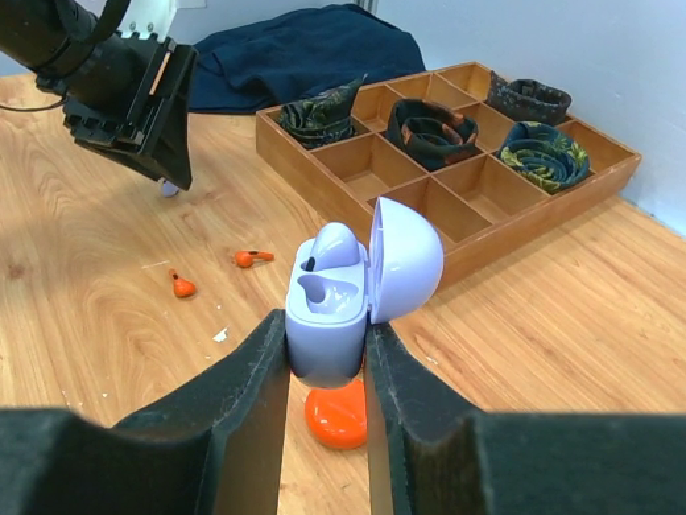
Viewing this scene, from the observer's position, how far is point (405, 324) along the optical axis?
0.413 m

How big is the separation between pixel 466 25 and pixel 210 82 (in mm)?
371

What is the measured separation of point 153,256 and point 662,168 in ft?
1.805

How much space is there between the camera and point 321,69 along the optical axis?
0.710 m

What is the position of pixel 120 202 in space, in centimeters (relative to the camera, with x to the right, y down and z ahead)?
(-20.6, -5.1, 47.8)

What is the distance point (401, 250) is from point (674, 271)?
0.500 meters

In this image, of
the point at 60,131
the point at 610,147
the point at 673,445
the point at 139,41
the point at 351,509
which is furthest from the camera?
the point at 610,147

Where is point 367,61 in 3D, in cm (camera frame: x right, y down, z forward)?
(3.4, -27.5, 71.7)

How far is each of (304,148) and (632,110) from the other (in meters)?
0.382

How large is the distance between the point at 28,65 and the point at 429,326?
340 mm

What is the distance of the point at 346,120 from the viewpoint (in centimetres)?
51.6

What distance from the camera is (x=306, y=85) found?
1.989 ft

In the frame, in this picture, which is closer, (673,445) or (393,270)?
(673,445)

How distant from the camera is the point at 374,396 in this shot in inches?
3.71

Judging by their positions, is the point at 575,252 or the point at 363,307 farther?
the point at 575,252

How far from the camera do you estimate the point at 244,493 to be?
82 millimetres

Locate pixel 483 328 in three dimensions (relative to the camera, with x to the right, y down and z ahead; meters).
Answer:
(0.115, 0.058, 0.420)

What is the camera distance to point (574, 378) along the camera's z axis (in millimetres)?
394

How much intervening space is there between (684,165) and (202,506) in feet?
2.111

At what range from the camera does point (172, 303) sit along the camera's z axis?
0.399m

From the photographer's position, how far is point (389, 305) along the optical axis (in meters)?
0.119

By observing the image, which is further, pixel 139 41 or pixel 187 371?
pixel 139 41

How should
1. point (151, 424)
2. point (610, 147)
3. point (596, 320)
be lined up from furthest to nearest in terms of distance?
point (610, 147) > point (596, 320) > point (151, 424)
